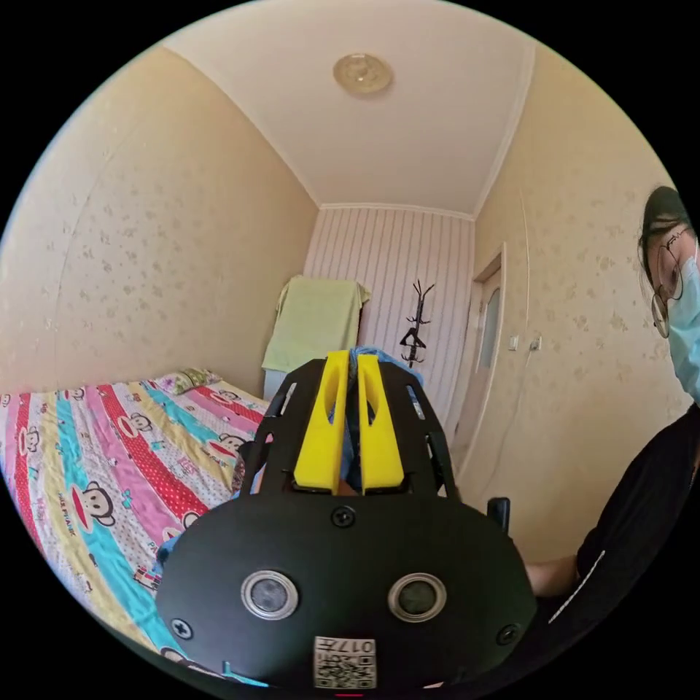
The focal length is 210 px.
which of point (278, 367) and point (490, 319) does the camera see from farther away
Point (278, 367).
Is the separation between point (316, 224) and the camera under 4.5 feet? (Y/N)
N.
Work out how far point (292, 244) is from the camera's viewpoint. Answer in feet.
~7.9 feet.
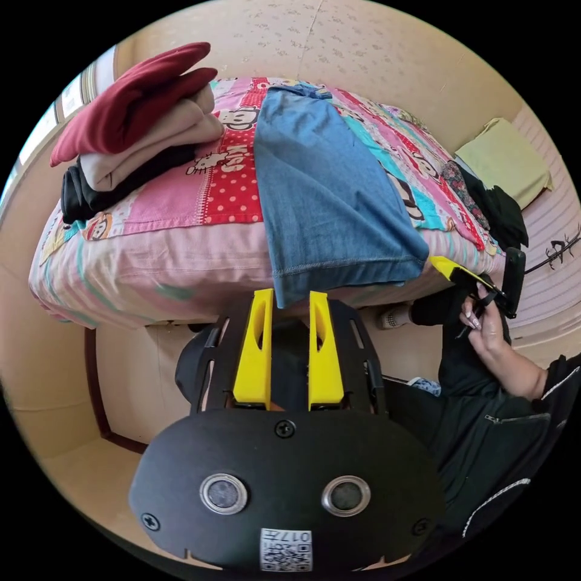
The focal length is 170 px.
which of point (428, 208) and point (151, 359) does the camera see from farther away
Point (151, 359).
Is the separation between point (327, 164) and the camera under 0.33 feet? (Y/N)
N.
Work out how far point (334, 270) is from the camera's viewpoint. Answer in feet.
~0.8 feet.
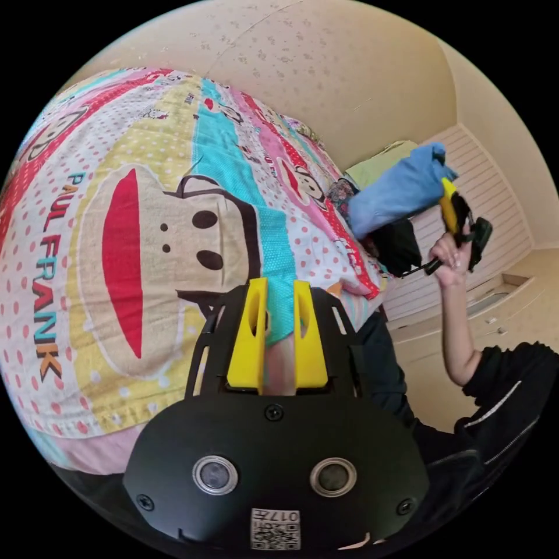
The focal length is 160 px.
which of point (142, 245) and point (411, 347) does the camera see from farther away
Point (411, 347).
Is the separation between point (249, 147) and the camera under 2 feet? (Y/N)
Y.
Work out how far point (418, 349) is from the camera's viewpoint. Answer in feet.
~3.9 feet.
